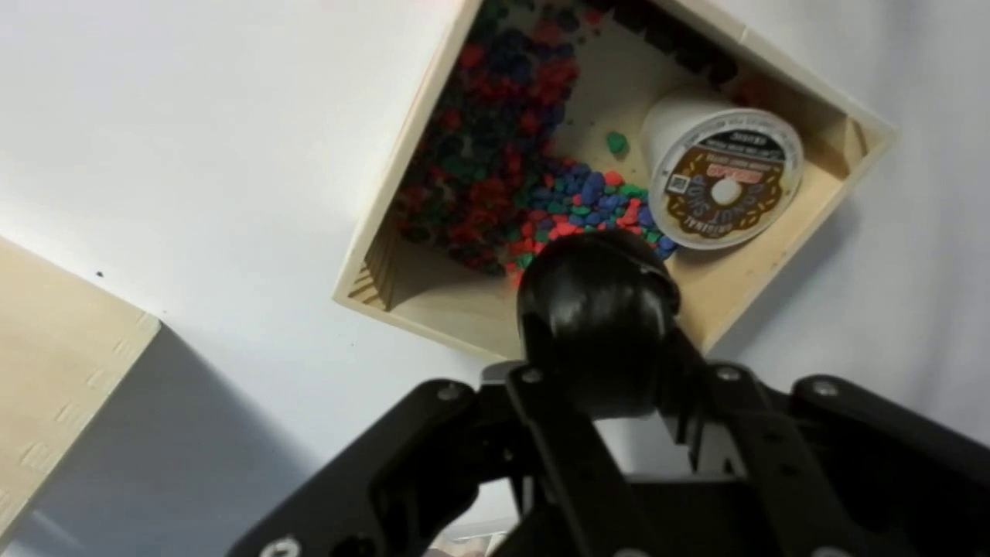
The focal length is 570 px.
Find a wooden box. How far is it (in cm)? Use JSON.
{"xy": [404, 285], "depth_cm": 21.3}
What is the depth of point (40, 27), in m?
0.199
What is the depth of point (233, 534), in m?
0.349
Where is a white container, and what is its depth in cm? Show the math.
Location: (723, 153)
Edge pixels: (687, 247), (738, 107)
Size in the image = √((738 − 687)² + (247 − 107)²) = 149 px
Actual size ≈ 5.1 cm
Depth = focal length × actual size / size in the image = 570 × 5.1 / 149 = 19.5 cm
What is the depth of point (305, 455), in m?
0.318
